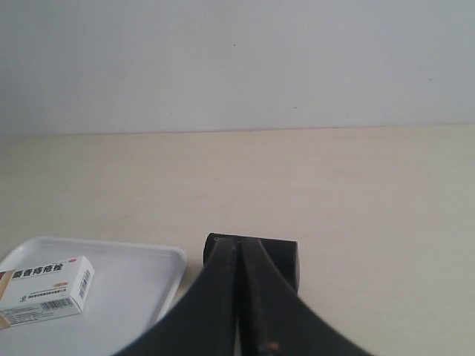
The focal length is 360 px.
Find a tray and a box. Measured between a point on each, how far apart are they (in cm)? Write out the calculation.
Tray: pixel (141, 279), depth ≈ 44.4 cm
Box: pixel (45, 291), depth ≈ 40.7 cm
Gap across the image ≈ 9.6 cm
Depth gap = 44.4 − 40.7 = 3.7 cm
Distance = √(gap across the image² + depth gap²) = √(9.6² + 3.7²) = 10.3 cm
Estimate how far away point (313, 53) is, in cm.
58.9
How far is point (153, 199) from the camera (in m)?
0.578
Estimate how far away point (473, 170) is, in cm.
50.6
